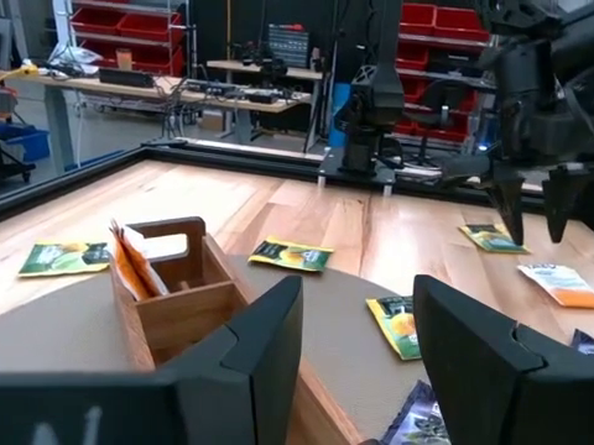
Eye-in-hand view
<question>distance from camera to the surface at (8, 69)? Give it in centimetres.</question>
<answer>211.6 cm.</answer>
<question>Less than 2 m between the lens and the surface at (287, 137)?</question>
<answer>No.</answer>
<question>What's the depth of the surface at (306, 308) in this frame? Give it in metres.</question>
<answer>0.338 m.</answer>
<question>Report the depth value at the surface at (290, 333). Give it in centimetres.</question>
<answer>8.5 cm.</answer>
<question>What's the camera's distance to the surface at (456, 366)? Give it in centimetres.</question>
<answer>7.7 cm.</answer>
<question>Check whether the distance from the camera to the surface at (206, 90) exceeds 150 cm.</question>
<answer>Yes.</answer>
